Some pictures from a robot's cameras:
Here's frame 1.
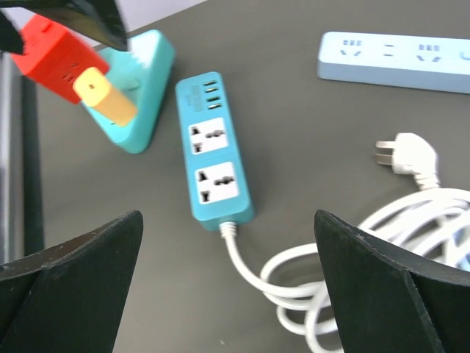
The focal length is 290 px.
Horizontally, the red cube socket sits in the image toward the left.
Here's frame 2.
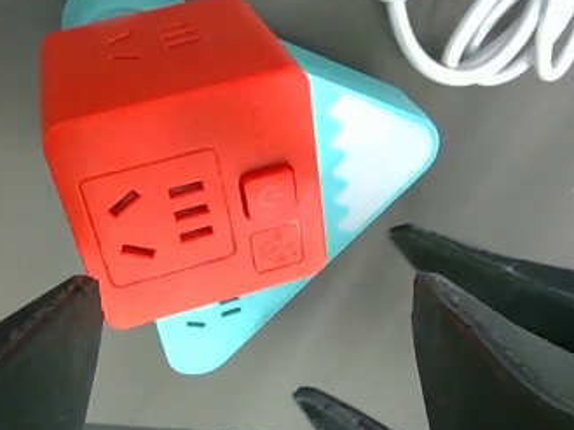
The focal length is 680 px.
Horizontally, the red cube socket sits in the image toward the left.
